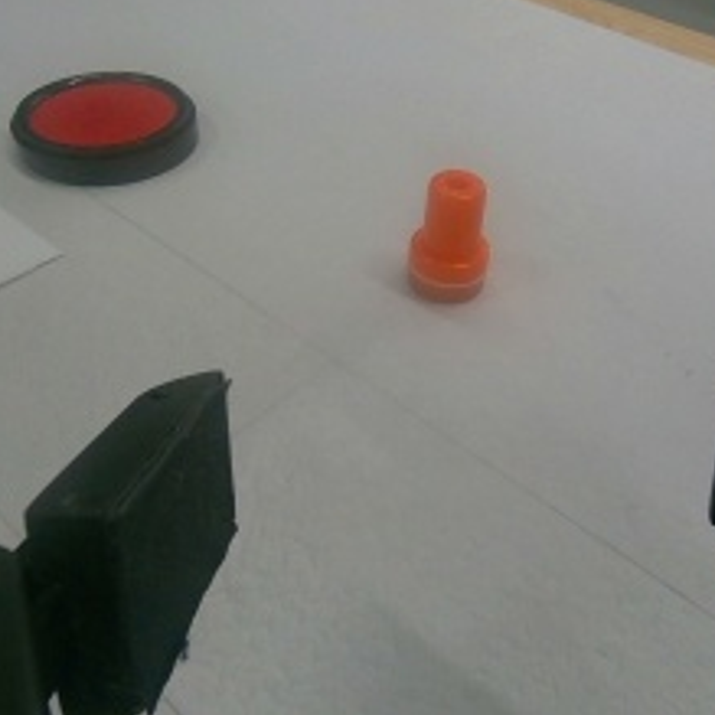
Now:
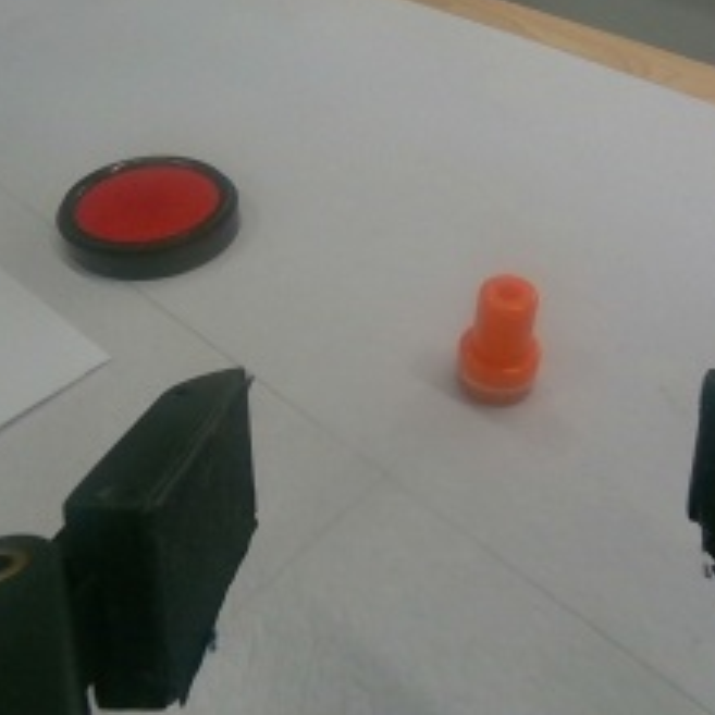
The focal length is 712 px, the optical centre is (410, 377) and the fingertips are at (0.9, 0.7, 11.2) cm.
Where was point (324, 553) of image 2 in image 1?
[271, 426]
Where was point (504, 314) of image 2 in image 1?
[452, 203]
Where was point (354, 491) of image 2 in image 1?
[302, 373]
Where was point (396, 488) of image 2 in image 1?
[349, 373]
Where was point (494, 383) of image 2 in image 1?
[444, 278]
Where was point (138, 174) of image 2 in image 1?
[95, 88]
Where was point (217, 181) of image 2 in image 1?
[175, 96]
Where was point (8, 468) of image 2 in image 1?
out of view
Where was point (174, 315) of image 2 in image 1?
[128, 217]
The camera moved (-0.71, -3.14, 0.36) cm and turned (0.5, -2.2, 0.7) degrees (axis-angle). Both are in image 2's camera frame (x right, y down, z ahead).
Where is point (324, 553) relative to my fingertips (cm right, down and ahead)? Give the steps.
Match in image 1: (271, 426)
Lens distortion: small
Without the rotation = (271, 426) rotated by (-0.5, 2.2, -0.7) degrees = (300, 433)
Disparity in y = 433 − 553 = -120 px
Pixels from centre = 433 − 377 = 56 px
Depth = (focal length × move down − pixels from centre × move ahead) / disparity = (712 × (-3.14) − 56 × 0.36) / (-120) = (-2235.68 − 20.16) / (-120) = -2255.84 / (-120) = 18.8 cm
Right of the camera = (x − centre x) × depth / focal length = (324 − 410) × 18.8 / 712 = -2.3 cm
Down from the camera = (y − centre y) × depth / focal length = (553 − 377) × 18.8 / 712 = 4.6 cm
Offset = (right, down, depth) − fingertips = (-2.3, 4.6, 18.8) − (0.9, 0.7, 11.2) = (-3.2, 3.9, 7.6) cm
Between the fingers? no
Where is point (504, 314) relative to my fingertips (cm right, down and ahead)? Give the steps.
Match in image 1: (452, 203)
Lens distortion: small
Without the rotation = (452, 203) rotated by (-0.5, 2.2, -0.7) degrees = (477, 208)
Disparity in y = 208 − 314 = -106 px
Pixels from centre = 208 − 377 = -169 px
Depth = (focal length × move down − pixels from centre × move ahead) / disparity = (712 × (-3.14) − (-169) × 0.36) / (-106) = (-2235.68 − (-60.84)) / (-106) = -2174.84 / (-106) = 20.5 cm
Right of the camera = (x − centre x) × depth / focal length = (504 − 410) × 20.5 / 712 = 2.7 cm
Down from the camera = (y − centre y) × depth / focal length = (314 − 377) × 20.5 / 712 = -1.8 cm
Offset = (right, down, depth) − fingertips = (2.7, -1.8, 20.5) − (0.9, 0.7, 11.2) = (1.8, -2.5, 9.3) cm
Between the fingers? no
